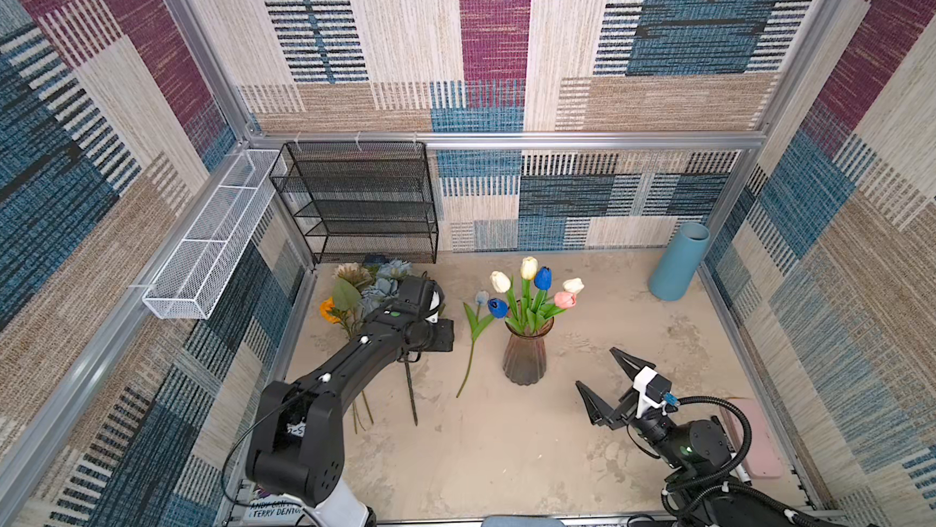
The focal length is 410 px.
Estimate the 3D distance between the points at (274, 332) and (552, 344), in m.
0.73
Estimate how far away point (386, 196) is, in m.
1.13
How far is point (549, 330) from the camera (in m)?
0.80
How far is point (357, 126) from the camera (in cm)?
95.7
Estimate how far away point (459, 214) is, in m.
1.18
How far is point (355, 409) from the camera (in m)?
0.92
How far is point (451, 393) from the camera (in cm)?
94.9
